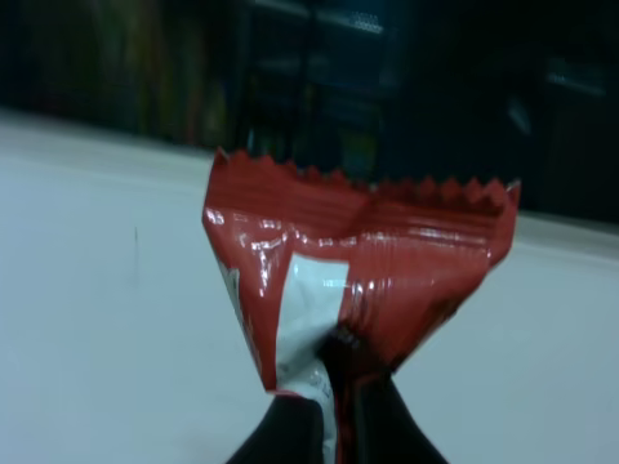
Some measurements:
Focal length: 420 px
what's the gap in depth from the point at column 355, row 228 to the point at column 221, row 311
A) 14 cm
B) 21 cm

B

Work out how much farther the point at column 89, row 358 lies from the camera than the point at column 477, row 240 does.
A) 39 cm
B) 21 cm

B

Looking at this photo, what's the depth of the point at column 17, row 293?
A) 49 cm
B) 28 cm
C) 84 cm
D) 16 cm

B

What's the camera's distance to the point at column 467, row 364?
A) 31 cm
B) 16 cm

A

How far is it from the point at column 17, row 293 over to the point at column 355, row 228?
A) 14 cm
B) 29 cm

B

